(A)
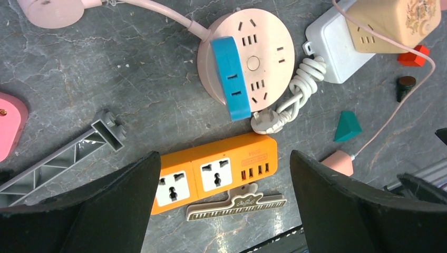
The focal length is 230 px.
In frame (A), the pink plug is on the left.
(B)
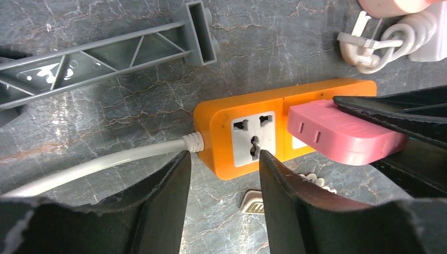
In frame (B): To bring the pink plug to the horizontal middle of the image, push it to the left.
